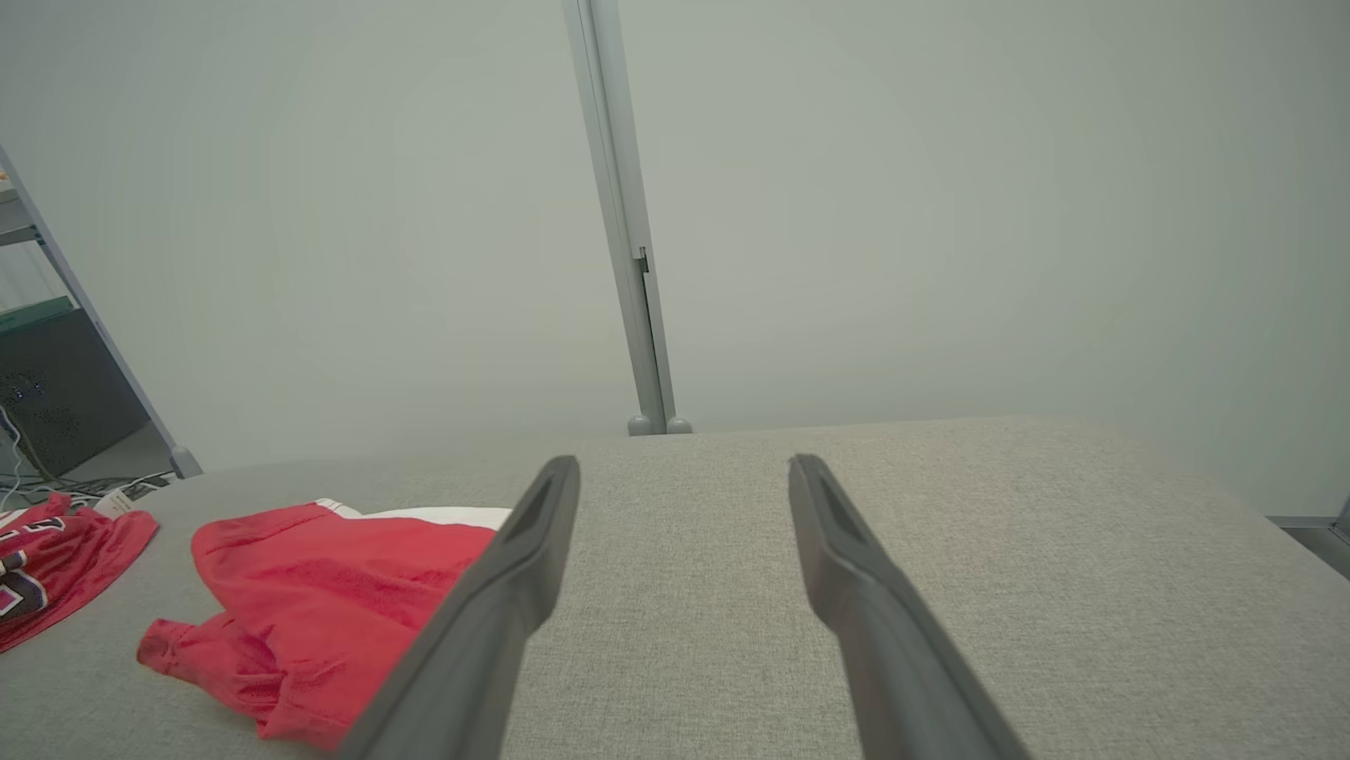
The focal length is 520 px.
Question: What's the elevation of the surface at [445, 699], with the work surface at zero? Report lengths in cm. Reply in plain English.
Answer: Its height is 17.7cm.

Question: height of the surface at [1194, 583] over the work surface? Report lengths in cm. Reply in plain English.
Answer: It's 0.0cm up.

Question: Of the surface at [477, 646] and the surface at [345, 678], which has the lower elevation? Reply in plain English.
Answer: The surface at [345, 678] is lower.

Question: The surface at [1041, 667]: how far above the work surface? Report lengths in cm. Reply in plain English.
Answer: Its height is 0.0cm.

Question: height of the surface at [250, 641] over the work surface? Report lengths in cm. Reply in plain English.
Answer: It's 4.9cm up.

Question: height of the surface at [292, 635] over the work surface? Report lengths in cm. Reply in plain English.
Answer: It's 5.5cm up.

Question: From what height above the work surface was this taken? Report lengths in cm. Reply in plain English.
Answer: It's 22.9cm up.

